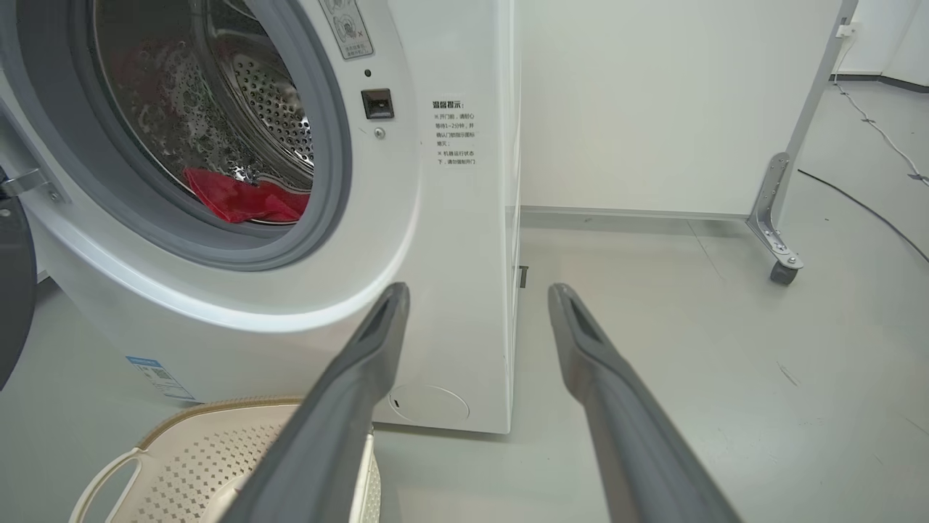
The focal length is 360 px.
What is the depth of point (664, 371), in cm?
58.0
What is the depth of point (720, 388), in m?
0.54
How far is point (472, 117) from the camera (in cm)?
24.5
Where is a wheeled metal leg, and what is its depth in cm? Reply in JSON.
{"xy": [759, 220], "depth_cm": 79.4}
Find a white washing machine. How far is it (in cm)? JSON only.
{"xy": [259, 158], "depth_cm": 63.5}
